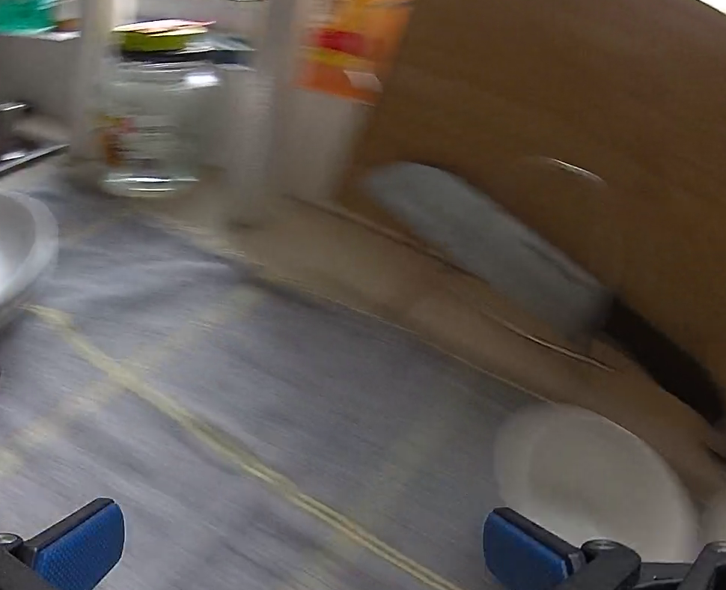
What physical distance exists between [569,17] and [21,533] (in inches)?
17.48

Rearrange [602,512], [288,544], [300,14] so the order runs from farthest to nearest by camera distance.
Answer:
[300,14] > [602,512] > [288,544]

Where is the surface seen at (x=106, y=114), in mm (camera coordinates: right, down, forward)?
(-217, -165, 436)

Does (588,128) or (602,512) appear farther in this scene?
(588,128)

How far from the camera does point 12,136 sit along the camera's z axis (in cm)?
50.3

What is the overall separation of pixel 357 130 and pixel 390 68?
0.174ft

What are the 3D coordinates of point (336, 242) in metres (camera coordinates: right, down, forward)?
(-0.022, -0.045, 0.478)

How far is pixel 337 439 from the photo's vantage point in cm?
30.0

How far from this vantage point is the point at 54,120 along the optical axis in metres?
0.611

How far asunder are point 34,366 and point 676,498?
0.367 m

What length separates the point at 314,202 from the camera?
1.739 ft

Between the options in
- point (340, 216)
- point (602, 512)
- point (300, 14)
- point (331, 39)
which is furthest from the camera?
point (340, 216)

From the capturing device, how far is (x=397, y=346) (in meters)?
0.380

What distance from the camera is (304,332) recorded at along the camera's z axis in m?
0.369

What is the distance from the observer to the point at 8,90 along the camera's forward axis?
0.639m

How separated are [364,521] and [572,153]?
266 millimetres

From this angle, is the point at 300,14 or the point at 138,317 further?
the point at 300,14

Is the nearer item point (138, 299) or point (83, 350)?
point (83, 350)

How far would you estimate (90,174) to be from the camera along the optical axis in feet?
1.618

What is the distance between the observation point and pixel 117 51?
0.422 meters

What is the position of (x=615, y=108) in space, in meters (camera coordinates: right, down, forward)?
(0.170, -0.129, 0.335)

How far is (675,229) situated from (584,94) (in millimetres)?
106

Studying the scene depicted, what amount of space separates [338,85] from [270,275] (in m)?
0.190
